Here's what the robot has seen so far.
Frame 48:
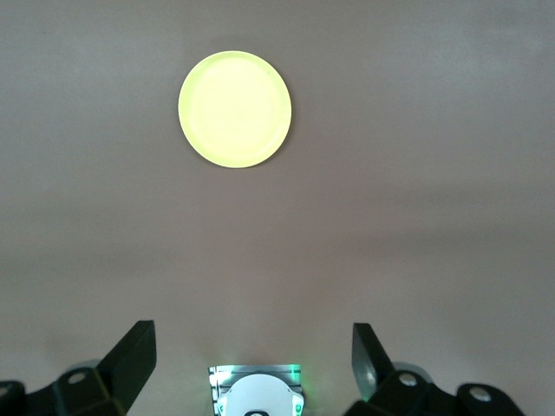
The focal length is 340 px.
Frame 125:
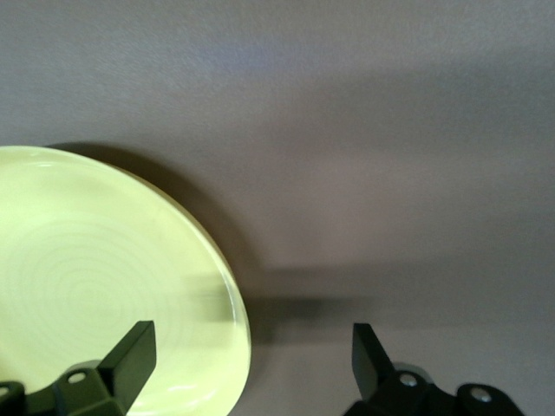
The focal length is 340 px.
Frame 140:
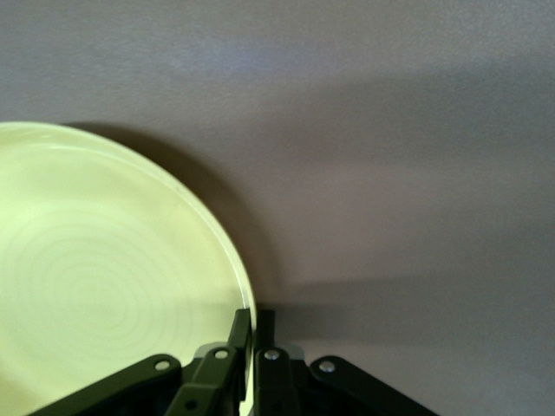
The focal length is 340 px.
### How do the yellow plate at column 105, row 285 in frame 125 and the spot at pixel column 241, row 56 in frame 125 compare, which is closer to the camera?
The spot at pixel column 241, row 56 in frame 125

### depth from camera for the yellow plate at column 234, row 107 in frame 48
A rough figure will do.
22 inches

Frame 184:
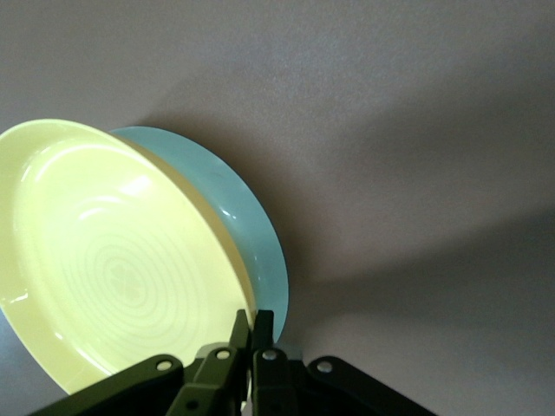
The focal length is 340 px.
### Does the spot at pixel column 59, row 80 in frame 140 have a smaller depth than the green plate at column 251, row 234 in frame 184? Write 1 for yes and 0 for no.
1

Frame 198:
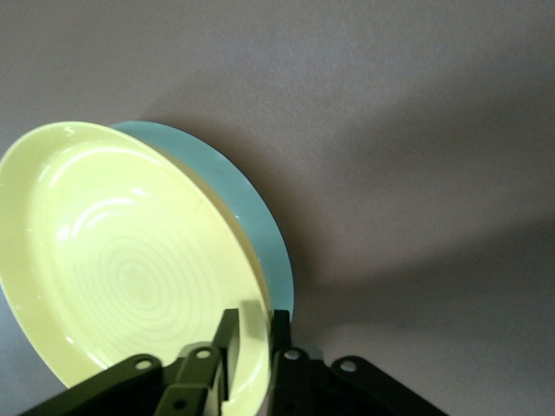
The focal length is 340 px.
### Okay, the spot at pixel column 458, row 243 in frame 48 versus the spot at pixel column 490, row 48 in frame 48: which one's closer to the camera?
The spot at pixel column 490, row 48 in frame 48

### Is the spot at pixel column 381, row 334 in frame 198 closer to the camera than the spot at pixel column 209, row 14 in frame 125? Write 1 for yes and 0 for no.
0

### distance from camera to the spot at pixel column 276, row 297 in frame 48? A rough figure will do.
26 inches

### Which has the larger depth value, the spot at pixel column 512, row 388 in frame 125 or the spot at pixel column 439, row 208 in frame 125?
The spot at pixel column 512, row 388 in frame 125

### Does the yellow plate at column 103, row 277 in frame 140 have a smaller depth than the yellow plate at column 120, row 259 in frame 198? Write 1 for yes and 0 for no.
1

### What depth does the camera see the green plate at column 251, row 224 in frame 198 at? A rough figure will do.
7 inches

